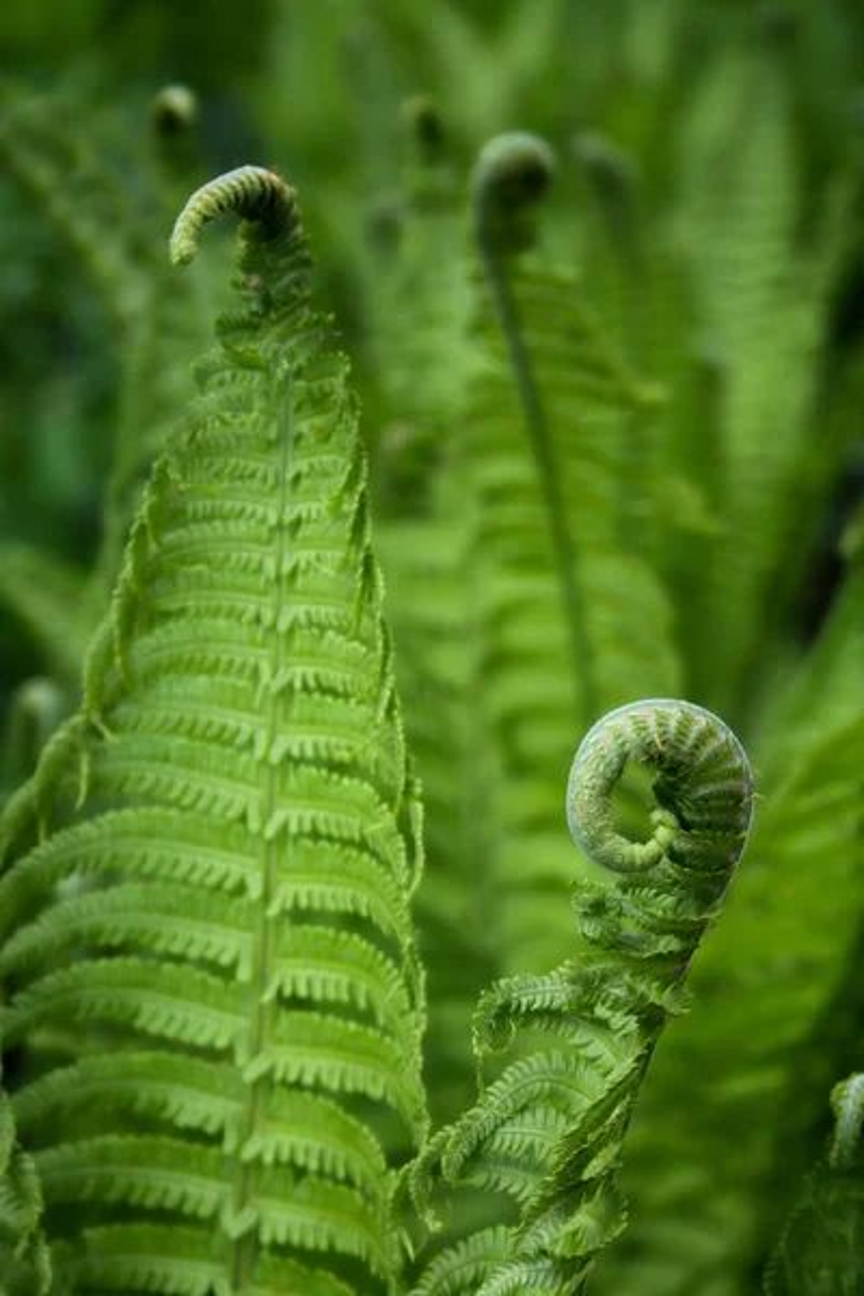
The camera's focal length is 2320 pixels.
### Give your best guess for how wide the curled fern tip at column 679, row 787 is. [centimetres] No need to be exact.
Best guess: 4 cm.

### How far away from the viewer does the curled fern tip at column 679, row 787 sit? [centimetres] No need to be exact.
Around 53 cm.

